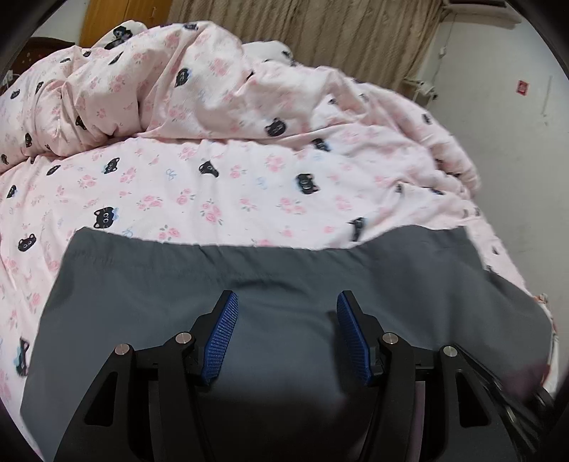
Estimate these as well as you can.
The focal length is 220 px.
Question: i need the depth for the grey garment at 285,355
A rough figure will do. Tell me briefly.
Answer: The distance from the camera to the grey garment at 285,355 is 10 cm.

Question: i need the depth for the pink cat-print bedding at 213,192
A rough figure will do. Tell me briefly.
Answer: The distance from the camera to the pink cat-print bedding at 213,192 is 22 cm.

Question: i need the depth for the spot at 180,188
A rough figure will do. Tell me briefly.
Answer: The distance from the camera to the spot at 180,188 is 22 cm.

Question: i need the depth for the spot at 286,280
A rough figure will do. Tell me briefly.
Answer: The distance from the camera to the spot at 286,280 is 13 cm.

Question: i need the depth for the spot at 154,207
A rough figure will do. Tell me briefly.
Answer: The distance from the camera to the spot at 154,207 is 19 cm.

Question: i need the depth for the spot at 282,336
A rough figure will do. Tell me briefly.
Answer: The distance from the camera to the spot at 282,336 is 11 cm.

